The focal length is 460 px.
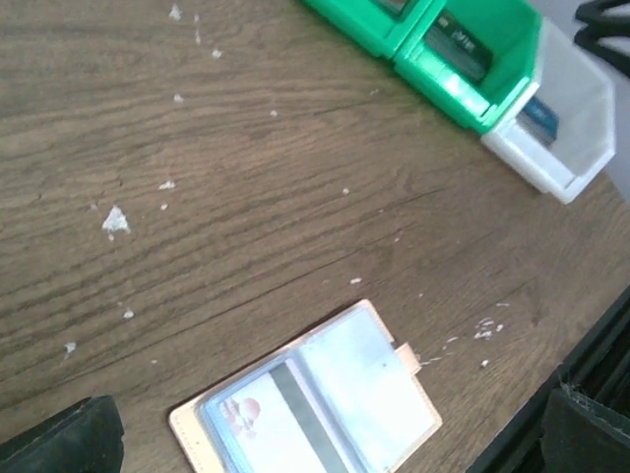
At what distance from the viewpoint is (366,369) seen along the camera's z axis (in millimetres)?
297

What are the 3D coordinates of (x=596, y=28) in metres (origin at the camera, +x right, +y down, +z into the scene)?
(0.237, -0.175, 0.380)

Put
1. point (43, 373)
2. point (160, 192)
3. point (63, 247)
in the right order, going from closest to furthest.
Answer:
point (43, 373), point (63, 247), point (160, 192)

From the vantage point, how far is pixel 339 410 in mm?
279

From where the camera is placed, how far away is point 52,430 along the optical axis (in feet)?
0.246

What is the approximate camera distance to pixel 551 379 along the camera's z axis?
0.392 m

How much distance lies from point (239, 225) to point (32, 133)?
13.5cm

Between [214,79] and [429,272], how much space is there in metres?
0.231

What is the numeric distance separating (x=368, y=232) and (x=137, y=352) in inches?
7.65

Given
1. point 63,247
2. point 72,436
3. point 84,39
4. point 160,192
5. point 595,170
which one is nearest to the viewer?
point 72,436

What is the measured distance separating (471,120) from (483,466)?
0.317 metres

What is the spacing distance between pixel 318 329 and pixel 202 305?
78 mm

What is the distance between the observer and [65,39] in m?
0.318

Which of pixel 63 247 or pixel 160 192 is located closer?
pixel 63 247

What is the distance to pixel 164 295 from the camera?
0.891 ft

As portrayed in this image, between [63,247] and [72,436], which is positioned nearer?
[72,436]

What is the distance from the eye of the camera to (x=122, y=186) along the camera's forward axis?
0.290 meters

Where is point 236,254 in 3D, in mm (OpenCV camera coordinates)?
(-52, 12, 305)

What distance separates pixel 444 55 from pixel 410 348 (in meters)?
0.343

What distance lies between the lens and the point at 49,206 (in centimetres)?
26.4

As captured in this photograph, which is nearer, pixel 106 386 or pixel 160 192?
pixel 106 386

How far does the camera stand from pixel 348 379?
290mm

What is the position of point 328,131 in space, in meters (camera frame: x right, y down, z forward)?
(0.012, -0.090, 0.396)
